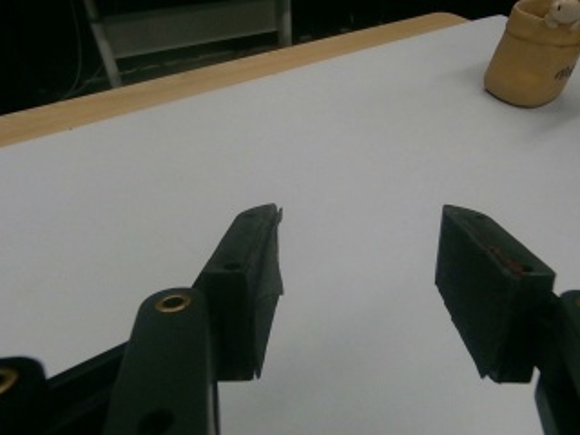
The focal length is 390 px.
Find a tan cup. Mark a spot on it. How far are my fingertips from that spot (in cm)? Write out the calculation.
Where the fingertips would meet: pixel (354, 244), depth ≈ 11.4 cm
Tan cup: pixel (537, 57), depth ≈ 35.2 cm
Ahead = object depth - fingertip depth = 35.2 - 11.4 = 23.8 cm
Right of the fingertips ≈ 18.5 cm
Down from the fingertips ≈ -15.3 cm
Distance = √(ahead² + right² + down²) = √(23.8² + 18.5² + (-15.3)²) = 33.8 cm
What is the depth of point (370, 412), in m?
0.177
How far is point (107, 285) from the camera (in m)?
0.220
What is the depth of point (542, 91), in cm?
36.9
